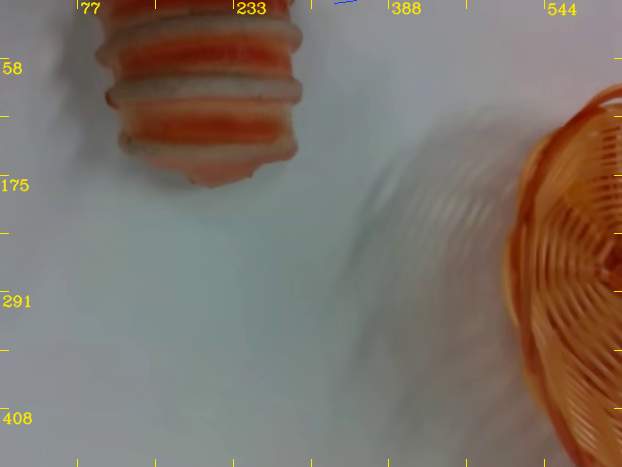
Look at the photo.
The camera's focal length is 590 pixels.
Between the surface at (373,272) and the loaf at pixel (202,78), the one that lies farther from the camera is the surface at (373,272).
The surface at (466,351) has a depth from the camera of 21.5 cm.
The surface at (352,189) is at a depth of 20.7 cm.
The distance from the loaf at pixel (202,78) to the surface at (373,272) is 9.2 cm.
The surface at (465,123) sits 21.1 cm from the camera.
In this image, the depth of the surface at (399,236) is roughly 21.0 cm.
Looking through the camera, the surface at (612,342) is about 20.9 cm away.
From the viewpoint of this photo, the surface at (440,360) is 21.4 cm away.
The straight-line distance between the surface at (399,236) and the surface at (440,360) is 4.8 cm.
